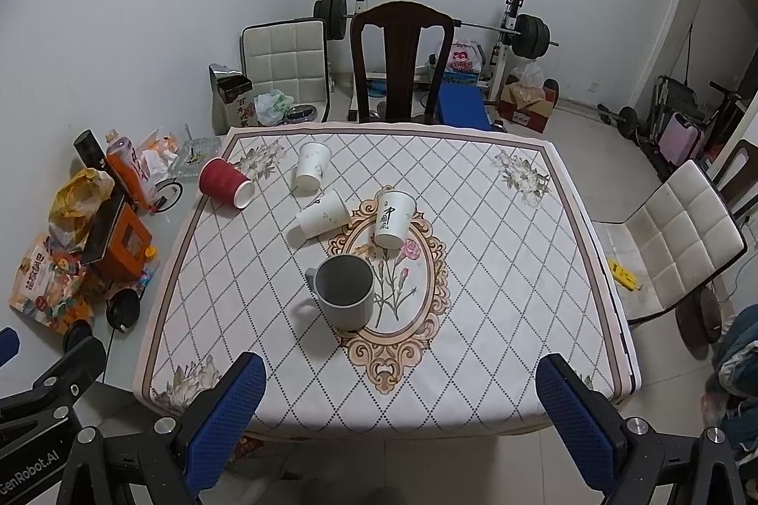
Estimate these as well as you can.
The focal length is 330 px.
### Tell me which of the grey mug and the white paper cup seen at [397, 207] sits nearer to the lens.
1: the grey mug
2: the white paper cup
1

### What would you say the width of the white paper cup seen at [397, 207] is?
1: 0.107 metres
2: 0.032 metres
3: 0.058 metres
3

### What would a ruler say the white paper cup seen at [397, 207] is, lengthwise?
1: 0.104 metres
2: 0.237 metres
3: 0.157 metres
1

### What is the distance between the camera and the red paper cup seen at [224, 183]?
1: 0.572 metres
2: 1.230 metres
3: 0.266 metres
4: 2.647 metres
1

